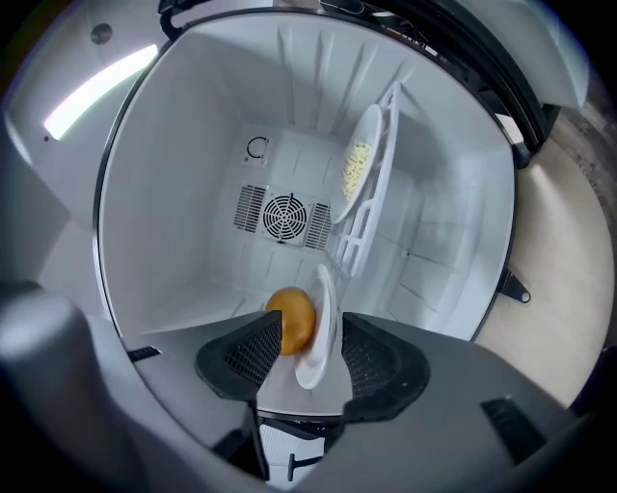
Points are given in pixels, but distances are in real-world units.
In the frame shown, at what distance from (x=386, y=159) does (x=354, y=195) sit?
1.59 inches

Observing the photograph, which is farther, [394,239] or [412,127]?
[394,239]

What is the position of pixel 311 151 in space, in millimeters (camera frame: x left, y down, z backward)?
(-3, -173, -242)

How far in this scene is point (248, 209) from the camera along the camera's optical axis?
25.6 cm

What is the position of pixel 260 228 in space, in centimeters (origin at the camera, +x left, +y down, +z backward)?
(9.2, -3.0, -26.1)

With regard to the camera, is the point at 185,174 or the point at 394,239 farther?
the point at 394,239

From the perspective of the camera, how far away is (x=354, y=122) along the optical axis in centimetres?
17.4

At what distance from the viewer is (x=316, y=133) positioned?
0.740ft

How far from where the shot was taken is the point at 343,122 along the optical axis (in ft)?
0.59

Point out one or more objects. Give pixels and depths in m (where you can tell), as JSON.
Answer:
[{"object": "white wire shelf", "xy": [381, 192]}, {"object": "round orange", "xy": [291, 320]}, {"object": "glossy white plate", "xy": [317, 351]}, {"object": "round fan grille", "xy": [287, 213], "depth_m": 0.251}]

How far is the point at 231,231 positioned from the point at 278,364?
0.23 metres

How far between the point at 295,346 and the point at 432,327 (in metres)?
0.19

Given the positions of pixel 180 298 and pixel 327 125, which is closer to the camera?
pixel 180 298

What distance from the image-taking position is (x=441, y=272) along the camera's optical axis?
171mm

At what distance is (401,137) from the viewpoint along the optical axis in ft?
0.54

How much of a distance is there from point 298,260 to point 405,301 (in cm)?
21.4

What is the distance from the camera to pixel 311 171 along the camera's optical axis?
249mm

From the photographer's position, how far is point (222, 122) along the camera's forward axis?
166mm
